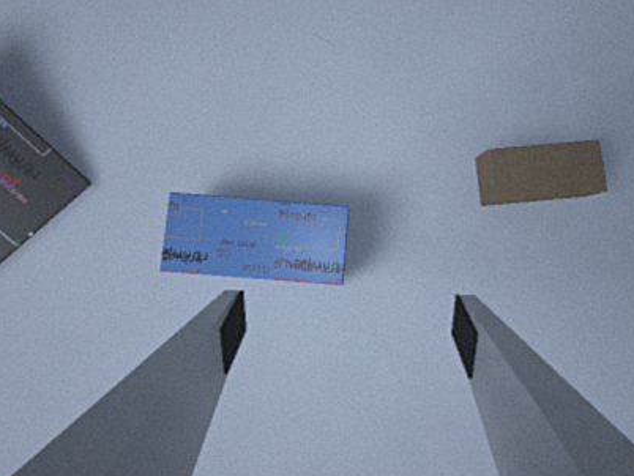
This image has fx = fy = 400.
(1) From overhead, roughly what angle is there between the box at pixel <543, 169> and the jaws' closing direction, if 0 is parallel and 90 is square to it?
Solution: About 7 degrees
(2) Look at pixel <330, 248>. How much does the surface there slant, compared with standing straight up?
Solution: About 90 degrees
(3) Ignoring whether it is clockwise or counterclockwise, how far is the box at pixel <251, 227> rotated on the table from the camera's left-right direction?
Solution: About 5 degrees
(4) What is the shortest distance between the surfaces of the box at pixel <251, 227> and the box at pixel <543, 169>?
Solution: About 0.078 m
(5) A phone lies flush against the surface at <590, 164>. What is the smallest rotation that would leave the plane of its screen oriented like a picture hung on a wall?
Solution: About 90 degrees
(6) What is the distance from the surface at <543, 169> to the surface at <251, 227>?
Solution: About 0.158 m
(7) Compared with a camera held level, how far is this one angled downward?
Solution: About 86 degrees
